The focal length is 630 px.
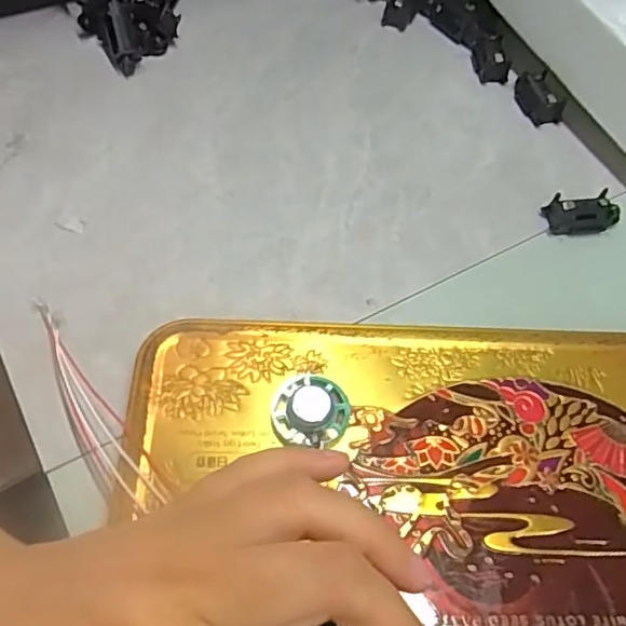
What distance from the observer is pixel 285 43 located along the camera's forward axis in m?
0.363

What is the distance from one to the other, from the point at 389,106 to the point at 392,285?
11.7 cm

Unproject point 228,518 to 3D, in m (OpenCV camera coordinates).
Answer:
(-0.022, 0.053, 0.162)

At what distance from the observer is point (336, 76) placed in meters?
0.346

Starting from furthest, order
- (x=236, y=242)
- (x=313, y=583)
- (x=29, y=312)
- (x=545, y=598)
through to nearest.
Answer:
(x=236, y=242) → (x=29, y=312) → (x=545, y=598) → (x=313, y=583)

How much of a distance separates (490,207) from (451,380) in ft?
0.344

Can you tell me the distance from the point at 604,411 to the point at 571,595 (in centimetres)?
6.8

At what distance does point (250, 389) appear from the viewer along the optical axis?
233 millimetres

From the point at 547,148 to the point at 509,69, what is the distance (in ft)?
0.177

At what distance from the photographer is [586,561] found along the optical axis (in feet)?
0.674

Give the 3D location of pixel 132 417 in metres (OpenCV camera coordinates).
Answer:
(-0.064, 0.037, 0.224)

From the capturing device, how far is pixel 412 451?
0.222 meters

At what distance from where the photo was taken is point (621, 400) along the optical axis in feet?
0.779

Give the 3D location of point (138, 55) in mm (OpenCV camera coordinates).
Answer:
(-93, -137, 336)

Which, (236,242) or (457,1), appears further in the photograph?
(457,1)

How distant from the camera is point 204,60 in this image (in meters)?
0.353

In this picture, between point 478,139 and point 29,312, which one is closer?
point 29,312

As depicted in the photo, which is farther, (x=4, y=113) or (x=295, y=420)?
(x=4, y=113)

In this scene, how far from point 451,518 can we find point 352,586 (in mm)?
76

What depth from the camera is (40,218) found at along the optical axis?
0.937 ft

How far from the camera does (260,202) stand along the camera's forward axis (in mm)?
296

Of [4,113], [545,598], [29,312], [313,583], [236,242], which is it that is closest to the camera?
[313,583]

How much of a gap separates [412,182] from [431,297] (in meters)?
0.066
